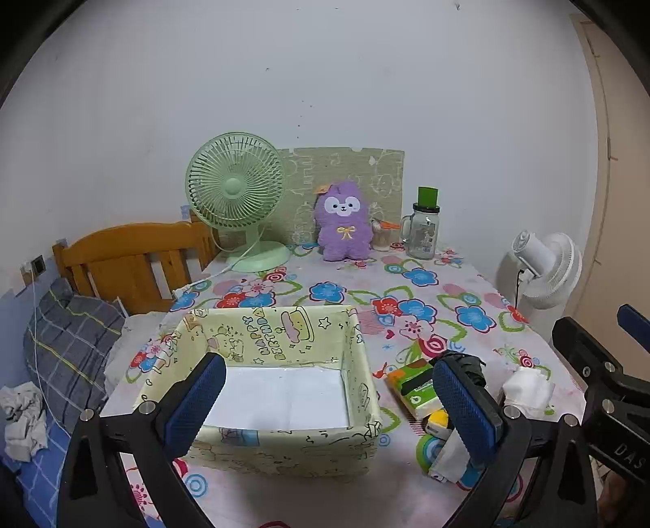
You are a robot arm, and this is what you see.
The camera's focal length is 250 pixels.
pixel [374, 334] depth from viewpoint ... 15 inches
camera range to the box at [280, 451] ... 6 inches
sensor-to-pixel [417, 77] distance ... 20 inches
